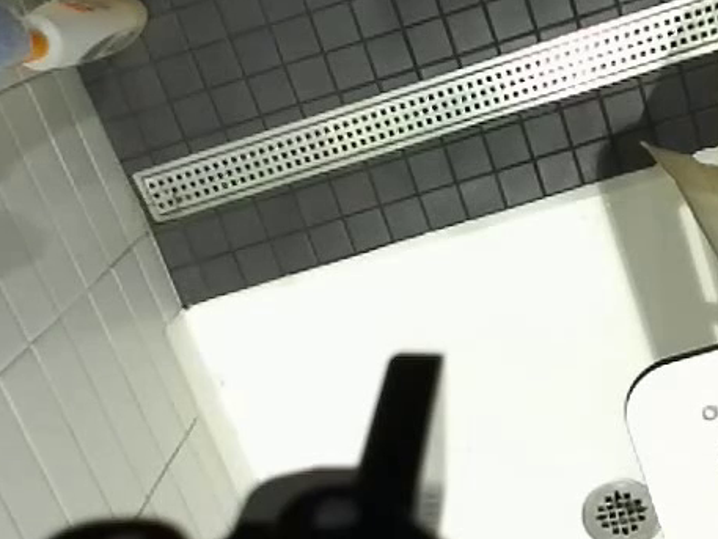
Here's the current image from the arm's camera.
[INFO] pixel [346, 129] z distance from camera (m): 1.7
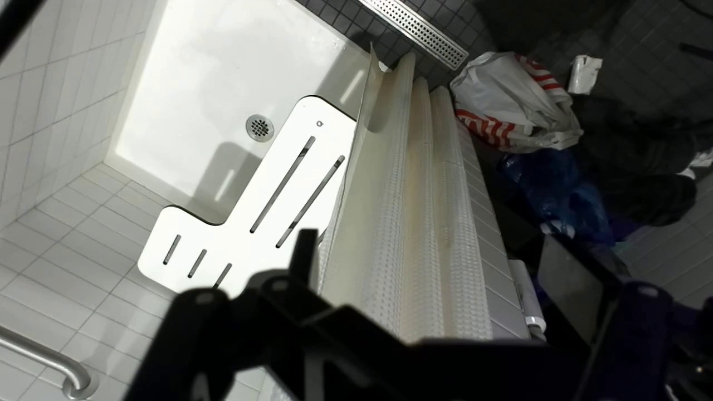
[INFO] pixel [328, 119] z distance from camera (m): 1.1
